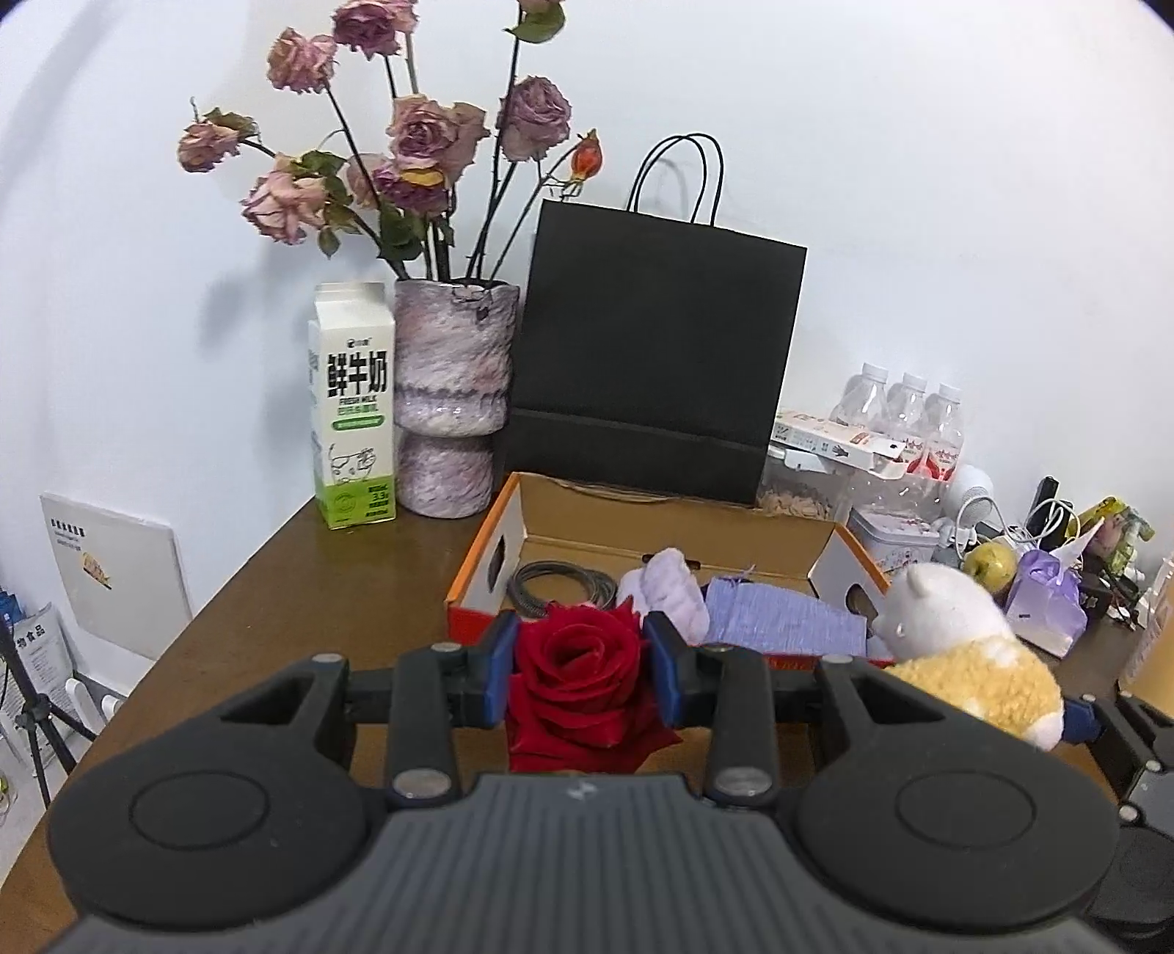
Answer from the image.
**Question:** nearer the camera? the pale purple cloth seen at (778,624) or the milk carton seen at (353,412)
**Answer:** the pale purple cloth

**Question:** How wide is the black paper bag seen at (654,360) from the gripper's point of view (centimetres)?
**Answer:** 25.7 cm

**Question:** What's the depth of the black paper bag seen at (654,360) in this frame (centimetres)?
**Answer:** 49.9 cm

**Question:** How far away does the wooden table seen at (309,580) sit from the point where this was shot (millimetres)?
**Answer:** 420 mm

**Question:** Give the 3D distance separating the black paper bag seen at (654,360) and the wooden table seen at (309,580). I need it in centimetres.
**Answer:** 36.6 cm

